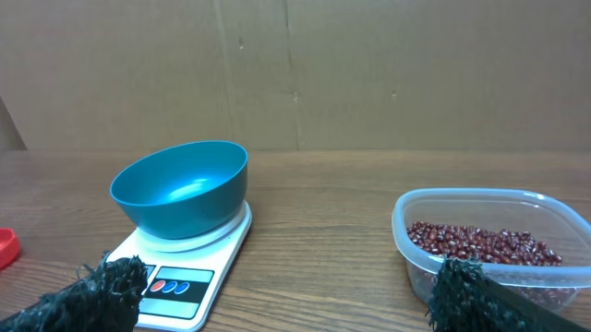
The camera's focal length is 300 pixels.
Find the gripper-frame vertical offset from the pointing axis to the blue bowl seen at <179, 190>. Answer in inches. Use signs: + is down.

5.7

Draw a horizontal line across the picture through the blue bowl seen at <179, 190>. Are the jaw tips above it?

no

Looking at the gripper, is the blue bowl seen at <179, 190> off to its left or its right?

left

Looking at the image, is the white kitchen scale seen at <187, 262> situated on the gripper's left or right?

left

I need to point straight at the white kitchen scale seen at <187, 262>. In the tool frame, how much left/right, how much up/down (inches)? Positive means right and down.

(-4.7, 6.7)

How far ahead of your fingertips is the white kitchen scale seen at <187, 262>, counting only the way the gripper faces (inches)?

7.4

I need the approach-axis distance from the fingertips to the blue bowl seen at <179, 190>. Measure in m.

0.311

